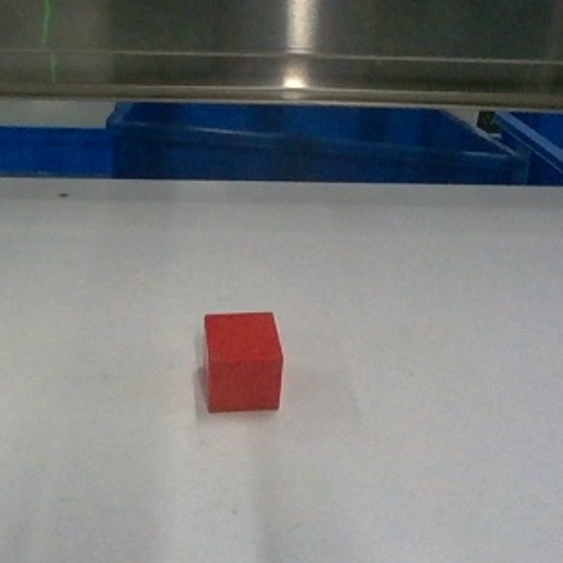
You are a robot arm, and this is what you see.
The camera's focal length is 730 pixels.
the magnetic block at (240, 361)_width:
3.7 cm.
